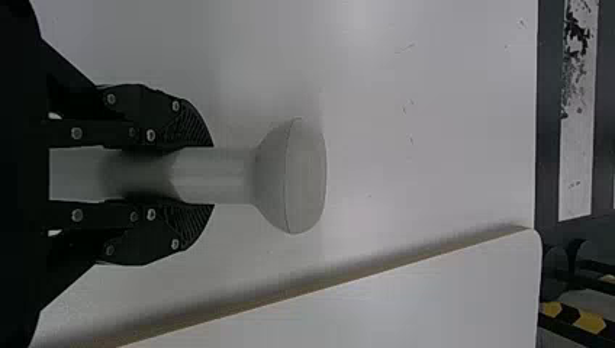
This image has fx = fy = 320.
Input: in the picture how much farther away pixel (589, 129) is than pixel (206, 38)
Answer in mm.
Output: 1794 millimeters
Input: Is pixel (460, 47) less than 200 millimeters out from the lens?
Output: No
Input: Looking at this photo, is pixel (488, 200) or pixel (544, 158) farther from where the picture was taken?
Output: Pixel (544, 158)
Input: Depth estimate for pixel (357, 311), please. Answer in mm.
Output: 259 millimeters
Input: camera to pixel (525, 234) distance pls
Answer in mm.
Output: 364 millimeters
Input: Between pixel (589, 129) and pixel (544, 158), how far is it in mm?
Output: 545 millimeters
